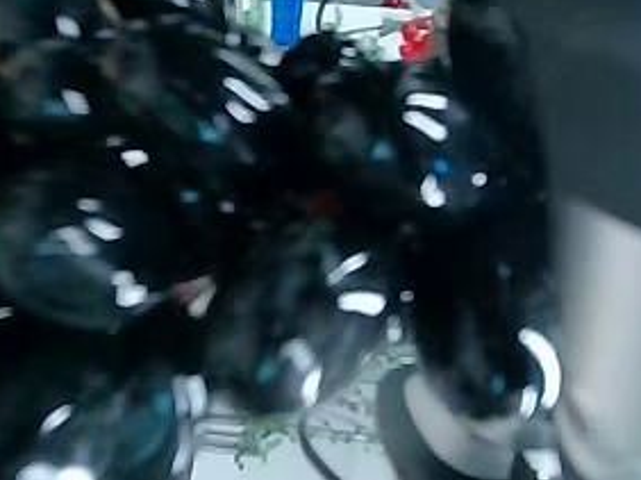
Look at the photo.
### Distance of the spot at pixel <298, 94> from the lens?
0.116 meters

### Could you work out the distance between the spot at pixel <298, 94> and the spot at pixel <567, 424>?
0.066 meters

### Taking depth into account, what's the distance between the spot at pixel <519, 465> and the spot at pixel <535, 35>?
0.186 meters

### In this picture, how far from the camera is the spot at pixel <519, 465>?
0.223 meters

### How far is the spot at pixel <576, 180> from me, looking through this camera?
0.073 meters

